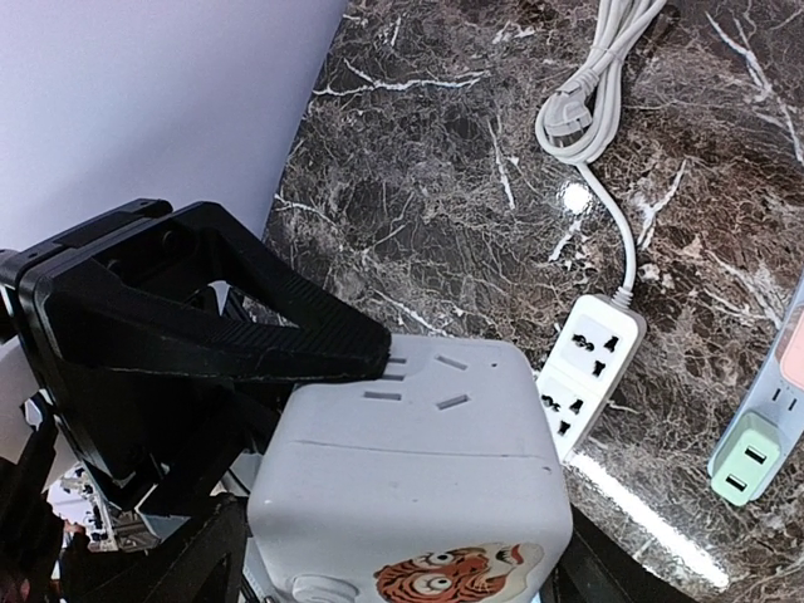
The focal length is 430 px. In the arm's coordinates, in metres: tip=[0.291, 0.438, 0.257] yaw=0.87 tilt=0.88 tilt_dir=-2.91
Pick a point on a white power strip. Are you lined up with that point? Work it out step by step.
White power strip: pixel (601, 336)
Going straight down, the gripper lands at: (392, 521)
Gap right in the picture ≈ -0.017 m (measured parallel to the ground, though from here the point appears right of the landing spot)
Gap up in the picture ≈ 0.034 m
Picture right, in the arm's axes = (cos(yaw), sin(yaw)) = (cos(0.87), sin(0.87)) = (0.645, 0.764)
Picture up, in the arm's axes = (-sin(yaw), cos(yaw)) = (-0.764, 0.645)
Move = gap right × picture right + gap up × picture up = -0.017 × (0.645, 0.764) + 0.034 × (-0.764, 0.645) = (-0.037, 0.009) m
Target = tip + move = (0.291, 0.438) + (-0.037, 0.009) = (0.254, 0.447) m
Length of the move = √((-0.037)² + 0.009²) = 0.038 m
Lined up (within 0.02 m)? 0.038 ≥ 0.02, so no
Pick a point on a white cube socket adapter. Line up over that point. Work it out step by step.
White cube socket adapter: pixel (415, 480)
Going straight down, the gripper lands at: (392, 521)
Gap right in the picture ≈ 0.023 m
Gap up in the picture ≈ 0.022 m
Picture right, in the arm's axes = (cos(yaw), sin(yaw)) = (cos(0.87), sin(0.87)) = (0.645, 0.764)
Picture up, in the arm's axes = (-sin(yaw), cos(yaw)) = (-0.764, 0.645)
Move = gap right × picture right + gap up × picture up = 0.023 × (0.645, 0.764) + 0.022 × (-0.764, 0.645) = (-0.002, 0.032) m
Target = tip + move = (0.291, 0.438) + (-0.002, 0.032) = (0.289, 0.470) m
Length of the move = √((-0.002)² + 0.032²) = 0.032 m
Lined up already (within 0.02 m)? 0.032 ≥ 0.02, so no
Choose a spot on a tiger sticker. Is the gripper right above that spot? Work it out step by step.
Tiger sticker: pixel (486, 572)
Going straight down, the gripper lands at: (392, 521)
Gap right in the picture ≈ 0.033 m
Gap up in the picture ≈ 0.004 m
Picture right, in the arm's axes = (cos(yaw), sin(yaw)) = (cos(0.87), sin(0.87)) = (0.645, 0.764)
Picture up, in the arm's axes = (-sin(yaw), cos(yaw)) = (-0.764, 0.645)
Move = gap right × picture right + gap up × picture up = 0.033 × (0.645, 0.764) + 0.004 × (-0.764, 0.645) = (0.018, 0.028) m
Target = tip + move = (0.291, 0.438) + (0.018, 0.028) = (0.309, 0.466) m
Length of the move = √(0.018² + 0.028²) = 0.033 m
Lined up (within 0.02 m)? 0.033 ≥ 0.02, so no
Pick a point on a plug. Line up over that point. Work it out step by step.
Plug: pixel (749, 452)
Going straight down, the gripper lands at: (392, 521)
Gap right in the picture ≈ 0.085 m
Gap up in the picture ≈ -0.024 m (measured parallel to the ground, though from here the point appears above the landing spot)
Picture right, in the arm's axes = (cos(yaw), sin(yaw)) = (cos(0.87), sin(0.87)) = (0.645, 0.764)
Picture up, in the arm's axes = (-sin(yaw), cos(yaw)) = (-0.764, 0.645)
Move = gap right × picture right + gap up × picture up = 0.085 × (0.645, 0.764) + (-0.024) × (-0.764, 0.645) = (0.073, 0.049) m
Target = tip + move = (0.291, 0.438) + (0.073, 0.049) = (0.364, 0.487) m
Length of the move = √(0.073² + 0.049²) = 0.088 m
Lined up already (within 0.02 m)? 0.088 ≥ 0.02, so no
